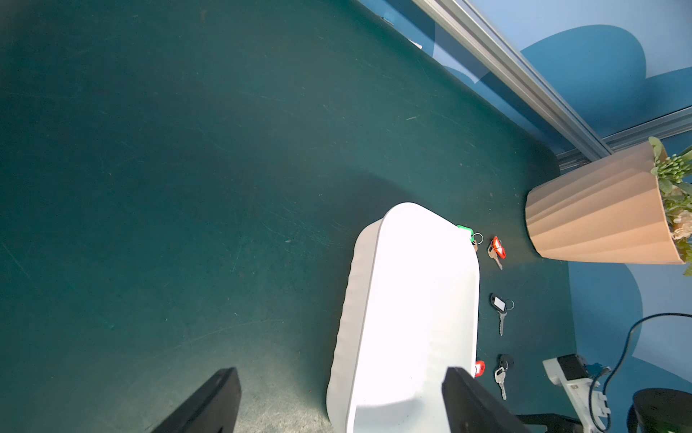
Fingers up or down in cam image for the silver key seen at (501, 370): Down.
the silver key seen at (501, 370) horizontal side vs hand: Right.
camera-to-silver key seen at (501, 370) distance: 0.398 meters.
